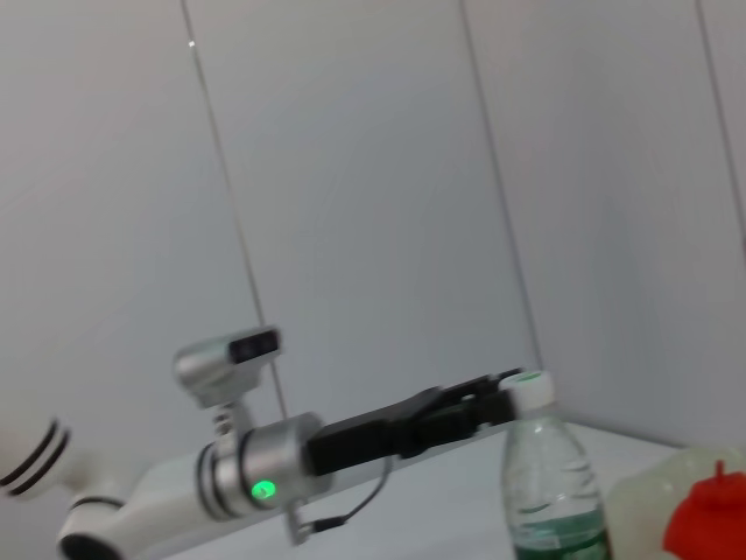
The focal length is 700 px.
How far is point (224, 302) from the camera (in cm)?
84.2
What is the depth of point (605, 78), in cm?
72.4
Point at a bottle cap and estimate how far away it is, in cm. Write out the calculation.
Location: (532, 387)
Opposite edges: (512, 396), (553, 383)
Size in pixels = √((553 - 512)² + (396 - 383)²) = 43 px
Real size ≈ 2.7 cm
Depth = focal length × real size / size in pixels = 700 × 2.7 / 43 = 44.0 cm
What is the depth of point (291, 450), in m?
0.474
